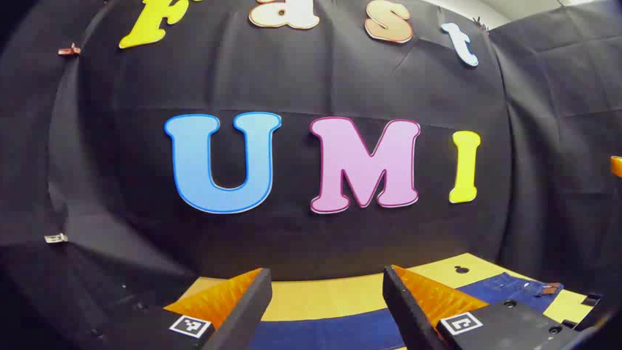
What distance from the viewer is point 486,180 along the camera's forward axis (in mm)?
636

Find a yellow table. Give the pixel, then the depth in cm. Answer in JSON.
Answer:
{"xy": [325, 296], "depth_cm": 53.6}

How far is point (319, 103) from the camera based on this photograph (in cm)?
55.8

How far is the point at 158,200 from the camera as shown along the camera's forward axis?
1.772ft

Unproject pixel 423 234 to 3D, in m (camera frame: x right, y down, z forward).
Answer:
(0.328, 0.203, 0.614)

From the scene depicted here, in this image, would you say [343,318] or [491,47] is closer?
[343,318]

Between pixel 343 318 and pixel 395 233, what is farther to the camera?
pixel 395 233

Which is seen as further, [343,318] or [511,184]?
[511,184]

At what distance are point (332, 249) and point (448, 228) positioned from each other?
370 millimetres

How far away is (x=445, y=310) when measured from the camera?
0.08 meters

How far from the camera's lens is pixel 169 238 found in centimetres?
55.5

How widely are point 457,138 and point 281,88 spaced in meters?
0.55

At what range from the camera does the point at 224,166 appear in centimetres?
54.6

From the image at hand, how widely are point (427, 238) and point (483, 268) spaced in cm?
24.1

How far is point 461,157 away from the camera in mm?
625

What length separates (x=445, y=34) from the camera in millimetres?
592

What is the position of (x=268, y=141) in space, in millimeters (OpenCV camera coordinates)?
(-103, -89, 553)

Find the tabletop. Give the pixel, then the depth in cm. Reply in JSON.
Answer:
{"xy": [461, 269], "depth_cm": 56.8}

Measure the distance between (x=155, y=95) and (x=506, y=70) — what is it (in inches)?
50.20
